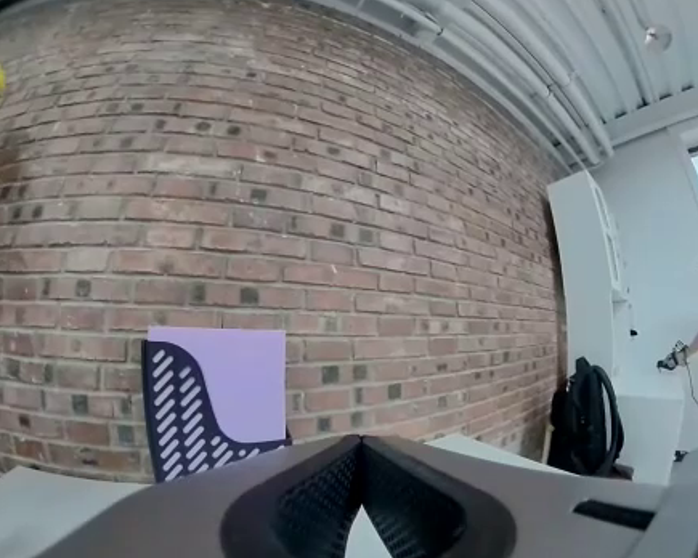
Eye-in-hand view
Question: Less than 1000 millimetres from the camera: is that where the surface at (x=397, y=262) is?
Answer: yes

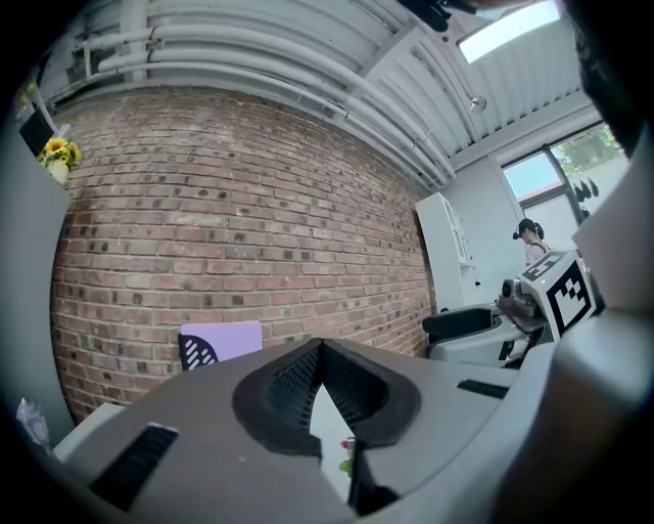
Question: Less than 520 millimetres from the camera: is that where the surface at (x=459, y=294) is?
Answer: no

